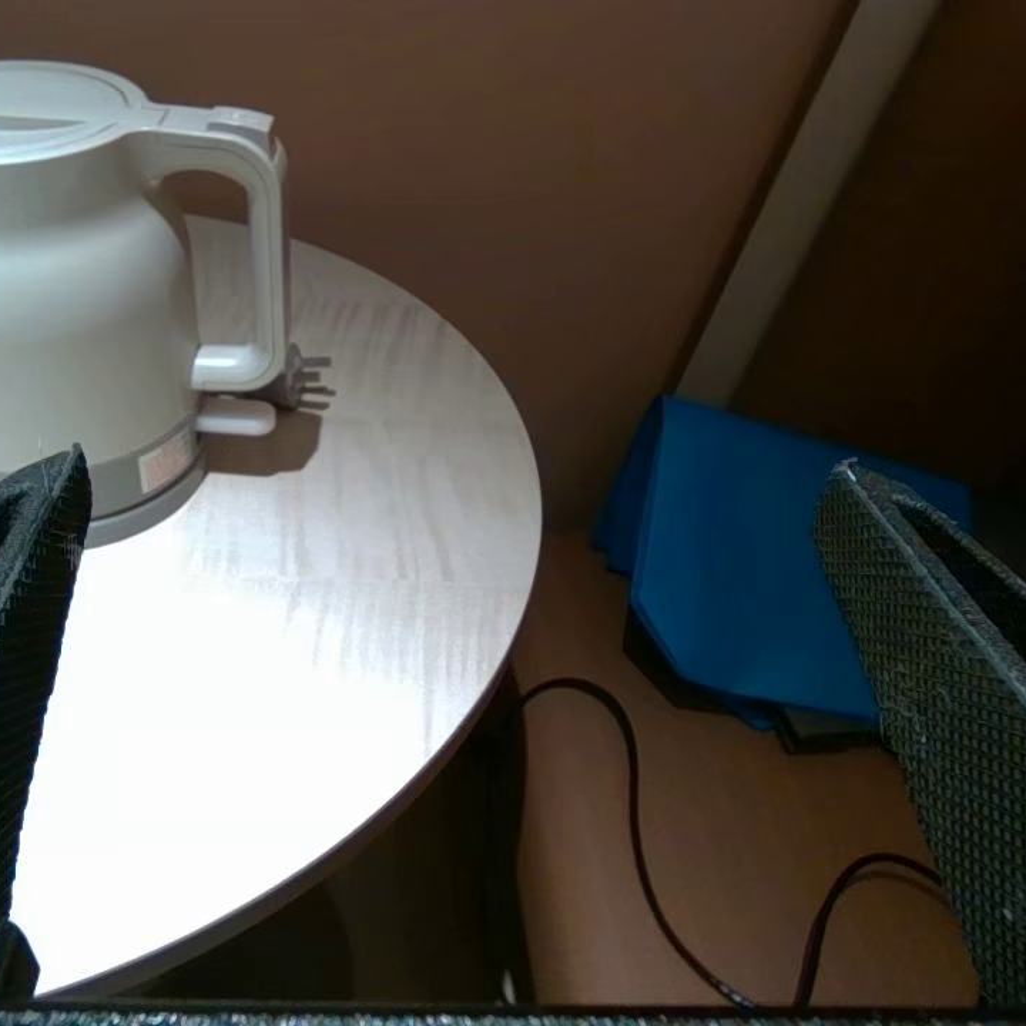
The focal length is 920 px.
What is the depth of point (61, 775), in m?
0.317
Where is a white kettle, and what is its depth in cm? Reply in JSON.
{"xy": [34, 277], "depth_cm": 32.9}
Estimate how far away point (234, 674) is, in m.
0.345
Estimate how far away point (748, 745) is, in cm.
69.4
